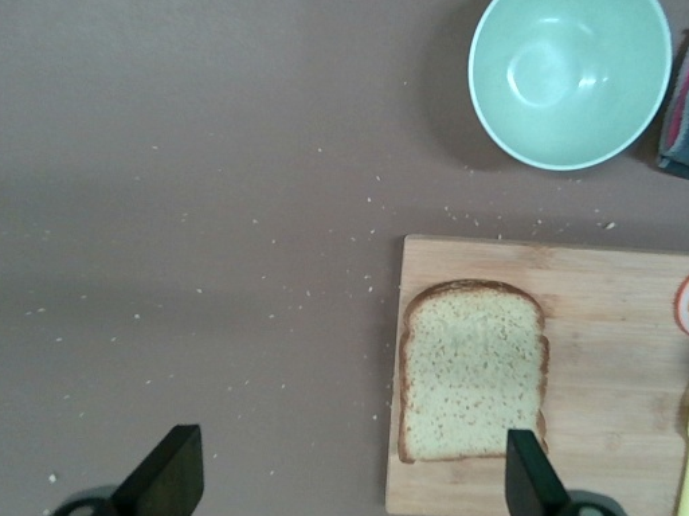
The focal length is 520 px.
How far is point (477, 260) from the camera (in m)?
0.379
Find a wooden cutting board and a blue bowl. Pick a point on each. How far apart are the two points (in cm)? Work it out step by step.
Wooden cutting board: at (623, 363), depth ≈ 39.7 cm
Blue bowl: at (570, 65), depth ≈ 34.3 cm
Offset across the image ≈ 21.8 cm
Depth offset = 39.7 - 34.3 = 5.4 cm
Distance = √(offset across the image² + depth offset²) = √(21.8² + 5.4²) = 22.5 cm
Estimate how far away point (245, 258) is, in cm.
39.2
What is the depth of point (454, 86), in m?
0.361
